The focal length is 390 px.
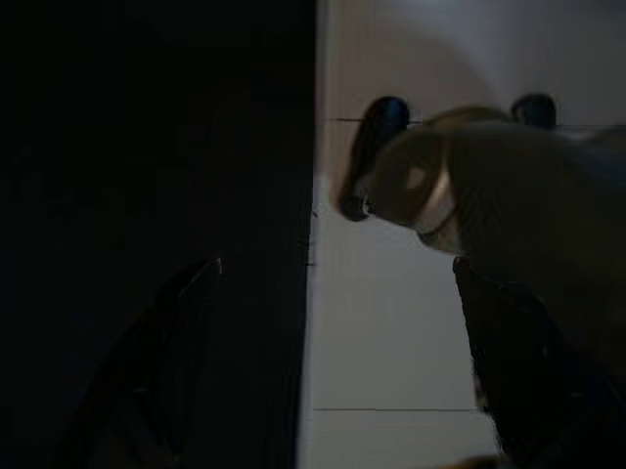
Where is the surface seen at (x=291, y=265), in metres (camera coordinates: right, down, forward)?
(-0.034, 0.048, 0.622)

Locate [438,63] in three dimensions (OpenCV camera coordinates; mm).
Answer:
(174, -238, 539)

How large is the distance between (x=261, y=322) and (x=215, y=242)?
0.504ft

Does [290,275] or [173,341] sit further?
[290,275]

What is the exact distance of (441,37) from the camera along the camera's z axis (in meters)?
0.525

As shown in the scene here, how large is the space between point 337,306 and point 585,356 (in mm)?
587

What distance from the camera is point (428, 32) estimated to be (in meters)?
0.525

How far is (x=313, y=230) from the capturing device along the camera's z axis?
1.998ft

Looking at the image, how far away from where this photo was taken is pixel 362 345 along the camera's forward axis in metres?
0.674

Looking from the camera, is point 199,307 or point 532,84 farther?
point 532,84

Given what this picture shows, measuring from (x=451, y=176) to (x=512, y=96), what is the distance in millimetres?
457

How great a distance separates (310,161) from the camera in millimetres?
579

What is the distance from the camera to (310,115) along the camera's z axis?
1.837 ft

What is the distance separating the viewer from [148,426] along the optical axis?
0.068 metres

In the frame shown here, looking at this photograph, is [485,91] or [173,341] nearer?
[173,341]

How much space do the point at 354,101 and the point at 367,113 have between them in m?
0.026

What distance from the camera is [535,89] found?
547 millimetres

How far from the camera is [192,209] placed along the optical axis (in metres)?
0.582

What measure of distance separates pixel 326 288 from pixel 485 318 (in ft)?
1.804

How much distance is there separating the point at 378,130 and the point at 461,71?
13.7 centimetres

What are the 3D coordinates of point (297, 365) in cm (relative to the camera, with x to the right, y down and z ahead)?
(-2.6, 22.5, 67.3)
